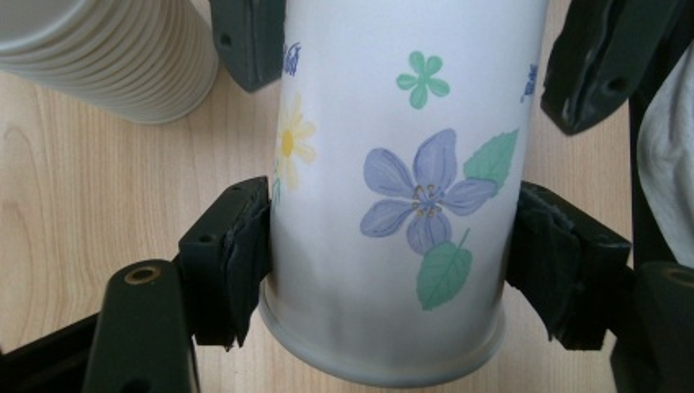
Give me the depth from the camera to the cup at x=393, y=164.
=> 0.066 m.
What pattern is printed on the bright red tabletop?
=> The tabletop is not red; it is light wood-grained.
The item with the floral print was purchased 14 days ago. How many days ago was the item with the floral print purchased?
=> The item with the floral print was purchased 14 days ago.
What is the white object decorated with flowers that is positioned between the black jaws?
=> A disposable cup.
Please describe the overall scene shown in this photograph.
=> A black gripper is positioned around a white cup decorated with purple, yellow and green flowers. The surface beneath it has a light wood grain, and a stack of white, rimmed items stands at the upper left. Part of a pale grey or white material is visible at the right edge.
